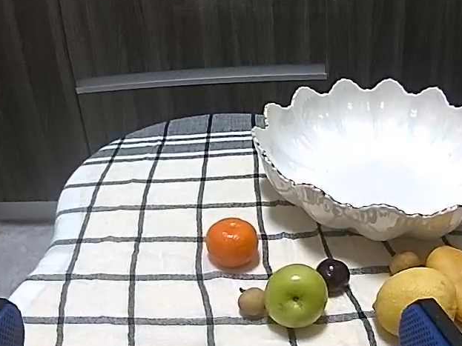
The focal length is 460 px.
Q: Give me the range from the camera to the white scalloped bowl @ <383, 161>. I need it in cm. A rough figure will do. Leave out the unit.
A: 53
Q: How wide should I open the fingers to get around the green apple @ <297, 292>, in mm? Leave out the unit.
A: 47
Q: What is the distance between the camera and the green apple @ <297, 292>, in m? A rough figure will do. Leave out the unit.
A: 0.32
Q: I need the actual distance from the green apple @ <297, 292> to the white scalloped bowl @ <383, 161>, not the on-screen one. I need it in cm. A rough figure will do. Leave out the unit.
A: 27
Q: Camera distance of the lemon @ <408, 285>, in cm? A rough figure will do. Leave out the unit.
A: 30
